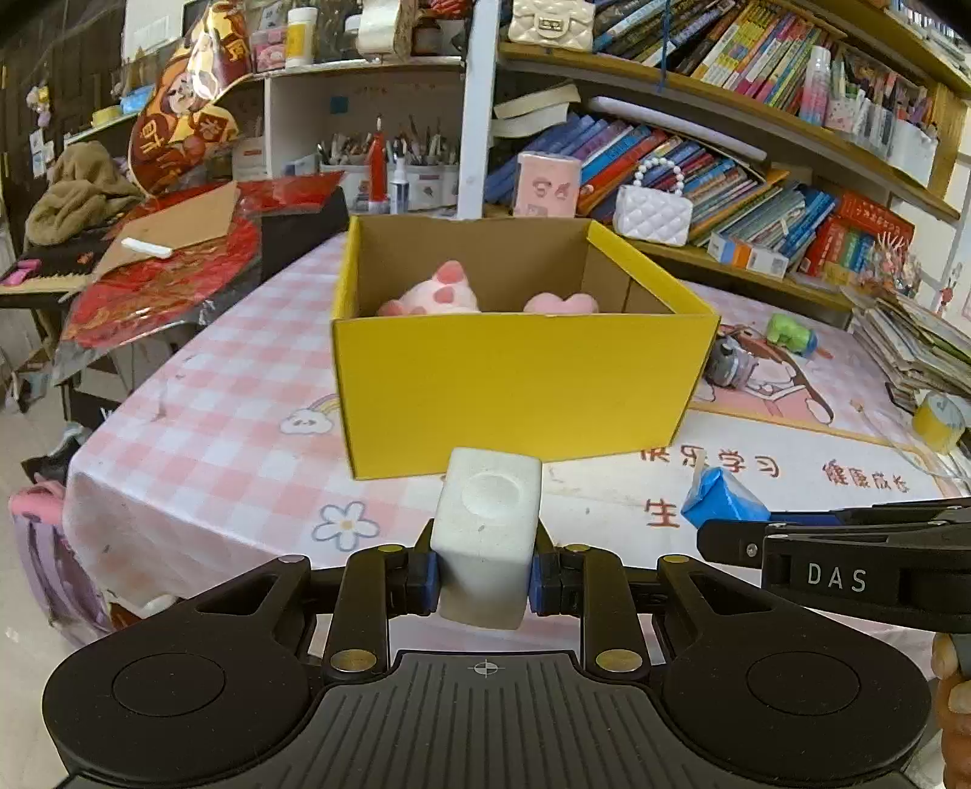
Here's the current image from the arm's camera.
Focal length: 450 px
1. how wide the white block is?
26 mm
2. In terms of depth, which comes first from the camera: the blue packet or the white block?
the white block
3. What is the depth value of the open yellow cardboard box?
262 mm
